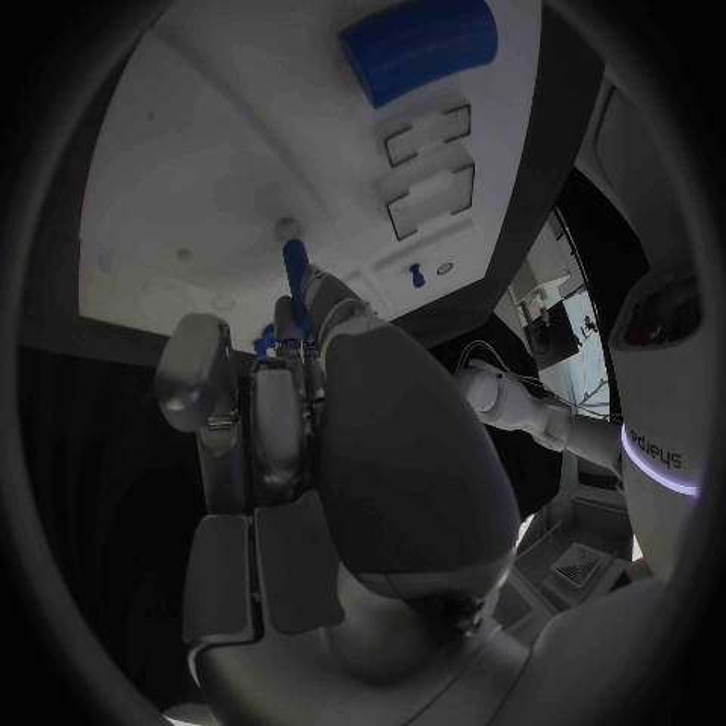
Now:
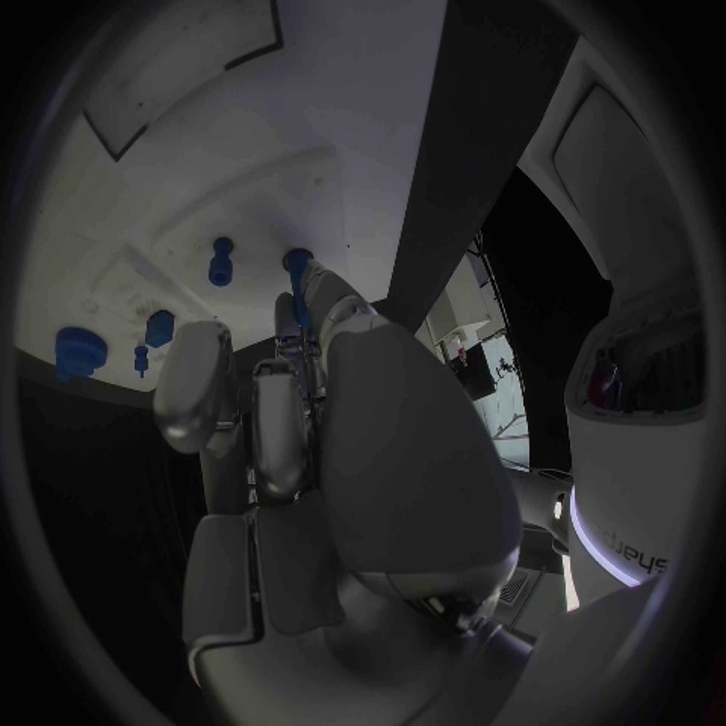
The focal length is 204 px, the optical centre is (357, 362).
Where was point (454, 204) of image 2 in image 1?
[525, 219]
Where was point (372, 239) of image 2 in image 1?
[481, 248]
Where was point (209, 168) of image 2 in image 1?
[417, 231]
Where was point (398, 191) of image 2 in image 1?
[495, 224]
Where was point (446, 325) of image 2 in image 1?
[527, 285]
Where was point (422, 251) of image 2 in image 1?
[507, 246]
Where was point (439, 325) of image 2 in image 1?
[519, 286]
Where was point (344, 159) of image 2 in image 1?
[473, 219]
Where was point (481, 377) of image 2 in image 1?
[564, 338]
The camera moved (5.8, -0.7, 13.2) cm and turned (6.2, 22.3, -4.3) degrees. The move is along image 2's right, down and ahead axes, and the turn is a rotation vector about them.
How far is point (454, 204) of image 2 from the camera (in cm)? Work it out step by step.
Match in image 1: (525, 219)
Lens distortion: too large to triangulate
Depth ≈ 13.6 cm
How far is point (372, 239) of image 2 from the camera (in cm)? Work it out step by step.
Match in image 1: (481, 248)
Lens distortion: too large to triangulate
Depth ≈ 14.7 cm
